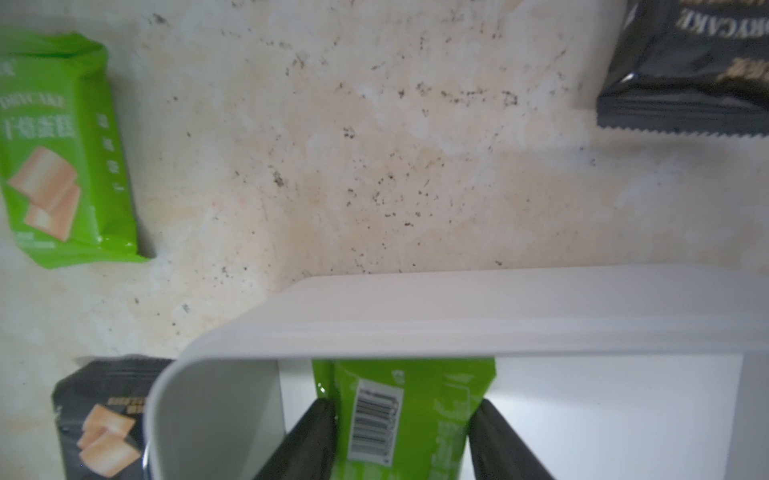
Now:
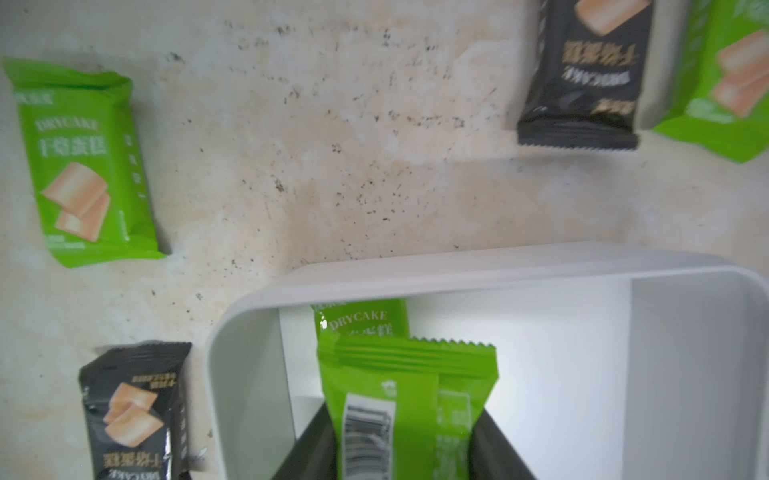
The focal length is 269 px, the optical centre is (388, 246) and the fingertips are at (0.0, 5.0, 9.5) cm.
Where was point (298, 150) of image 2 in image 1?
[301, 134]
